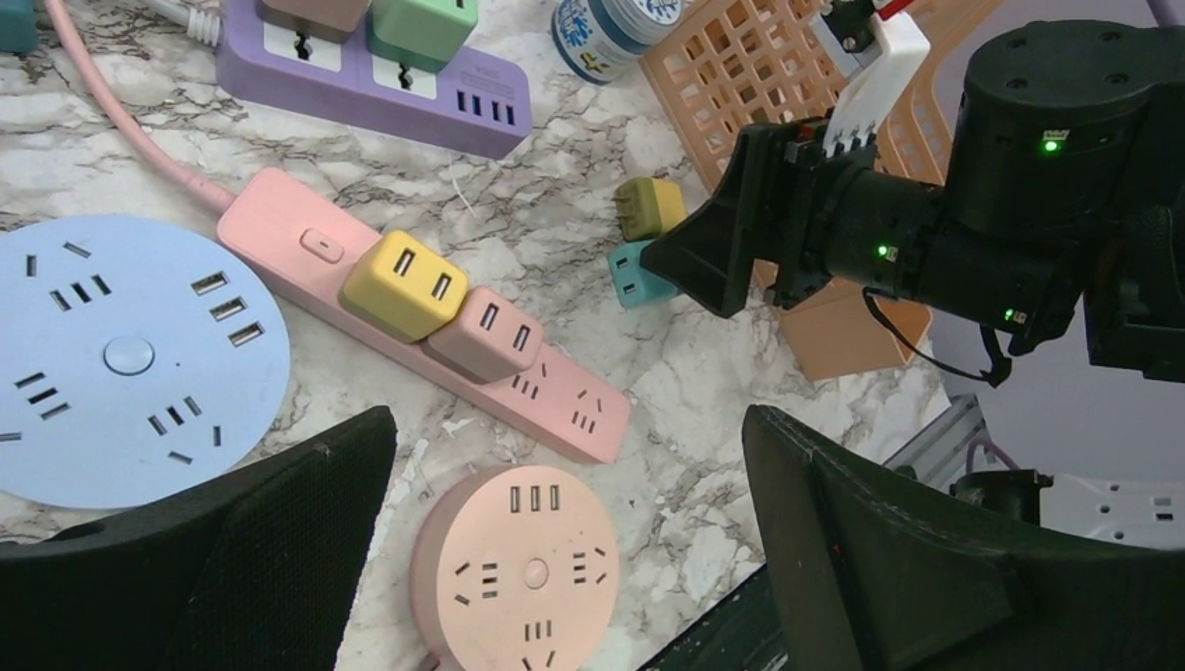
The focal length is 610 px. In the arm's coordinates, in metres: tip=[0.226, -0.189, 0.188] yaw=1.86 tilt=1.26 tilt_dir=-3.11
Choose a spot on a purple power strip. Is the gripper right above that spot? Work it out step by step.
Purple power strip: at (459, 111)
Going straight down, the gripper lands at: (342, 469)
Error right in the picture ≈ 0.030 m
Error up in the picture ≈ 0.191 m
Picture right, in the arm's axes = (cos(yaw), sin(yaw)) = (cos(1.86), sin(1.86)) = (-0.285, 0.958)
Picture up, in the arm's axes = (-sin(yaw), cos(yaw)) = (-0.958, -0.285)
Move = error right * picture right + error up * picture up = 0.030 * (-0.285, 0.958) + 0.191 * (-0.958, -0.285) = (-0.192, -0.026) m
Target = tip + move = (0.226, -0.189) + (-0.192, -0.026) = (0.034, -0.215) m
Length of the move = sqrt((-0.192)^2 + (-0.026)^2) = 0.194 m
Lined up (within 0.02 m)? 0.194 >= 0.02, so no
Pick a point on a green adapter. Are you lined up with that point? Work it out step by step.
Green adapter: at (417, 28)
Going straight down, the gripper lands at: (342, 469)
Error right in the picture ≈ -0.008 m, after correcting for the viewing angle (in raw pixels, the point is right of the landing spot)
Error up in the picture ≈ 0.204 m
Picture right, in the arm's axes = (cos(yaw), sin(yaw)) = (cos(1.86), sin(1.86)) = (-0.285, 0.958)
Picture up, in the arm's axes = (-sin(yaw), cos(yaw)) = (-0.958, -0.285)
Move = error right * picture right + error up * picture up = -0.008 * (-0.285, 0.958) + 0.204 * (-0.958, -0.285) = (-0.193, -0.066) m
Target = tip + move = (0.226, -0.189) + (-0.193, -0.066) = (0.033, -0.255) m
Length of the move = sqrt((-0.193)^2 + (-0.066)^2) = 0.204 m
Lined up (within 0.02 m)? 0.204 >= 0.02, so no
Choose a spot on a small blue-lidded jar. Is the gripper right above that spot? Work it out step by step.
Small blue-lidded jar: at (607, 31)
Going straight down, the gripper lands at: (342, 469)
Error right in the picture ≈ 0.123 m
Error up in the picture ≈ 0.290 m
Picture right, in the arm's axes = (cos(yaw), sin(yaw)) = (cos(1.86), sin(1.86)) = (-0.285, 0.958)
Picture up, in the arm's axes = (-sin(yaw), cos(yaw)) = (-0.958, -0.285)
Move = error right * picture right + error up * picture up = 0.123 * (-0.285, 0.958) + 0.290 * (-0.958, -0.285) = (-0.313, 0.035) m
Target = tip + move = (0.226, -0.189) + (-0.313, 0.035) = (-0.087, -0.154) m
Length of the move = sqrt((-0.313)^2 + 0.035^2) = 0.315 m
Lined up (within 0.02 m)? 0.315 >= 0.02, so no
